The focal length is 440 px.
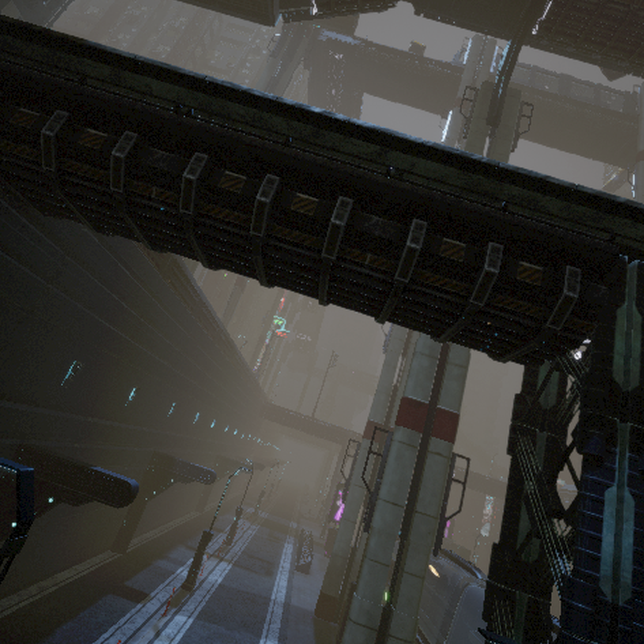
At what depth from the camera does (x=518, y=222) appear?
716cm

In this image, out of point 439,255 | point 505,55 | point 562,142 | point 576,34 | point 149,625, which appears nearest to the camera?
point 439,255

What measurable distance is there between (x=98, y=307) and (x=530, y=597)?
14.1 m

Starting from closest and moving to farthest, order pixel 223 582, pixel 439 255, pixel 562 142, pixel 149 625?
1. pixel 439 255
2. pixel 149 625
3. pixel 223 582
4. pixel 562 142

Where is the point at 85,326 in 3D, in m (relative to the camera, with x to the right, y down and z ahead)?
(-7.59, 0.06, 14.40)

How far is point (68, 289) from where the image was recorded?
12.9 metres

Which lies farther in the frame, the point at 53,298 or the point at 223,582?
the point at 223,582

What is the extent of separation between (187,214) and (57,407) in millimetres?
11084

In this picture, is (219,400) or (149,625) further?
(219,400)

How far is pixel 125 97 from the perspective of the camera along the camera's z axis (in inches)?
306

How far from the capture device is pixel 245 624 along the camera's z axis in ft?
66.7

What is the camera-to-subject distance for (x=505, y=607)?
8352 millimetres

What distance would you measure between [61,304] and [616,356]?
13698 mm

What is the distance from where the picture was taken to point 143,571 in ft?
73.7

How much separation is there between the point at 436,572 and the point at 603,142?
39.2 m

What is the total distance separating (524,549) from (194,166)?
353 inches

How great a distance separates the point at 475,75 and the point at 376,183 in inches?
1397

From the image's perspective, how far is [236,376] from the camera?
39141 mm

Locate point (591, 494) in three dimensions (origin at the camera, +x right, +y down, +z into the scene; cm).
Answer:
(401, 253, 660)

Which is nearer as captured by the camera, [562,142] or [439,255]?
[439,255]

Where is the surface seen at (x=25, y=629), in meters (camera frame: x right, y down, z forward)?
(-8.89, 9.15, 14.44)

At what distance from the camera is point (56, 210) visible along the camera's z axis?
9456 mm

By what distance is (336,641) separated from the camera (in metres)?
21.3
